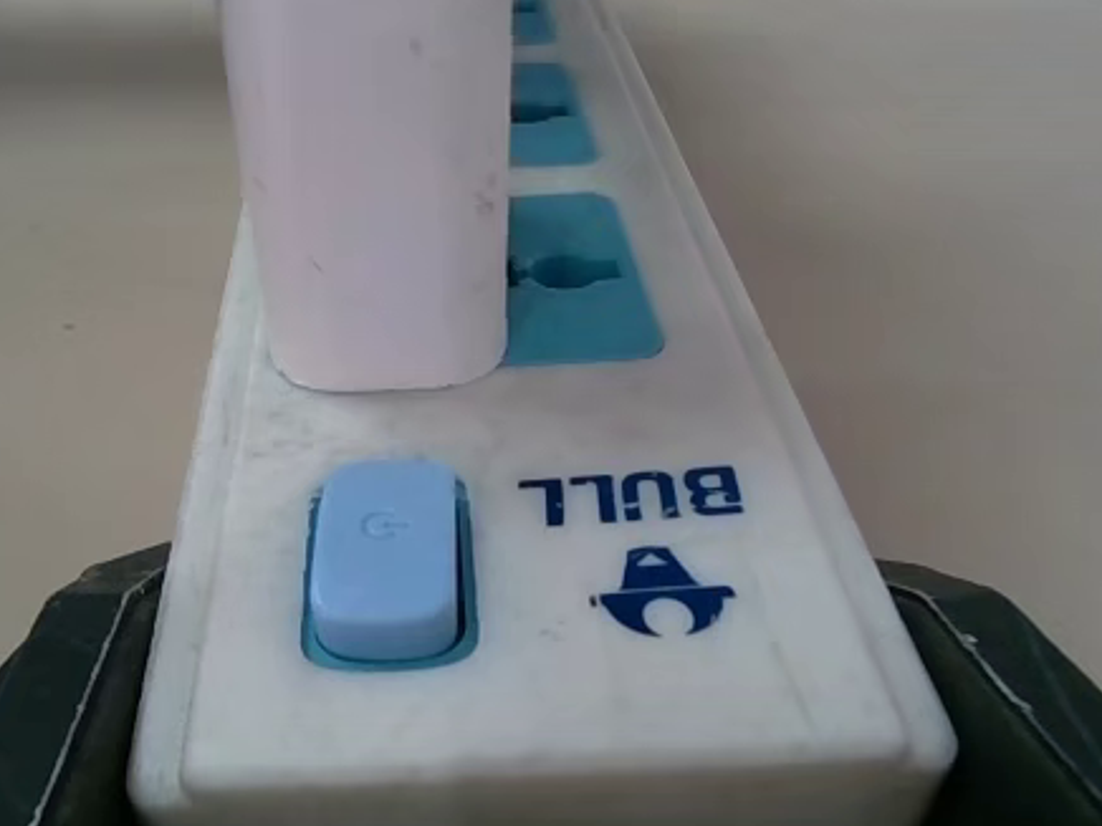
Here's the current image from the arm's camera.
line length the blue button at <380, 594> to the power strip at <691, 713> (centimetres) = 2.3
measured depth of the power strip (centimetres) = 6.6
the blue button at <380, 594>_width (centimetres) = 1.1
the blue button at <380, 594> camera range (centimetres) = 7.0
